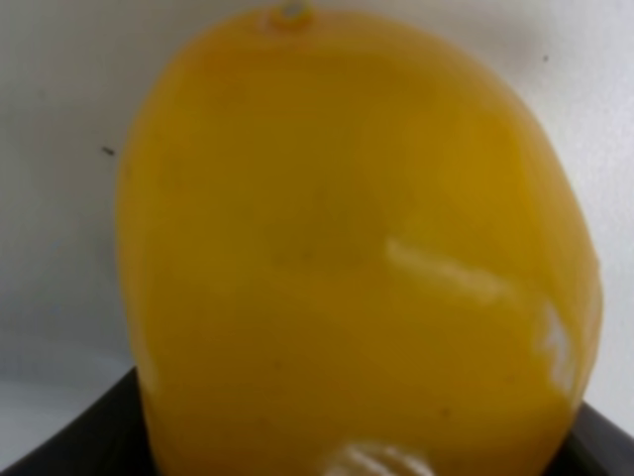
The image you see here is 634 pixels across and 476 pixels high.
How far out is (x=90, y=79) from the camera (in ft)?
0.30

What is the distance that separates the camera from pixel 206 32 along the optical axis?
0.09 m

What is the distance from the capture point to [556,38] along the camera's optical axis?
0.10 metres

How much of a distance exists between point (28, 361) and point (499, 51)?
112 mm

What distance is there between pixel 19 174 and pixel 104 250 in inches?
0.82

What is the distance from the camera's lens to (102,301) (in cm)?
12.1

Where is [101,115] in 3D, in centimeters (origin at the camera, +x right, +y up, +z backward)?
(-3.4, 2.0, -9.6)

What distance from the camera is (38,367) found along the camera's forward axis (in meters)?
0.13

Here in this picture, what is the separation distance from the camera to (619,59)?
0.318 feet

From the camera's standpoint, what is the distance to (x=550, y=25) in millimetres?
94

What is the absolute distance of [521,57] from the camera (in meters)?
0.10

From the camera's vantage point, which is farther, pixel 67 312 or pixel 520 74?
pixel 67 312

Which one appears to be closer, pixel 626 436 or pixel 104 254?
pixel 626 436

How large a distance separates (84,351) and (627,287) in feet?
0.38

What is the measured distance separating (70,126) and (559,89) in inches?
3.16

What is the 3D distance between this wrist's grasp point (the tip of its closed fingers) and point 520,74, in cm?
6.8

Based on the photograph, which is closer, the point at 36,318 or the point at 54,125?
the point at 54,125

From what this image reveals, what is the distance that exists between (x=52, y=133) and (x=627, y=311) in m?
0.12

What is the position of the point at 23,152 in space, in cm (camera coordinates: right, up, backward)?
(-4.8, 1.5, -9.9)

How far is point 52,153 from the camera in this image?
3.93 inches

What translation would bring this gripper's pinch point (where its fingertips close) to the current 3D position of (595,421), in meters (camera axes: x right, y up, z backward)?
(0.042, 0.001, 0.020)

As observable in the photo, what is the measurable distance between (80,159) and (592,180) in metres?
0.09

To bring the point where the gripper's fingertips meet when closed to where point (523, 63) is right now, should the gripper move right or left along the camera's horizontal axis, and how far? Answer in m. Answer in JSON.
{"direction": "right", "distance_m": 0.029}

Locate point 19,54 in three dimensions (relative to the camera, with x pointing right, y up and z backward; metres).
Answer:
(-0.044, 0.028, -0.090)
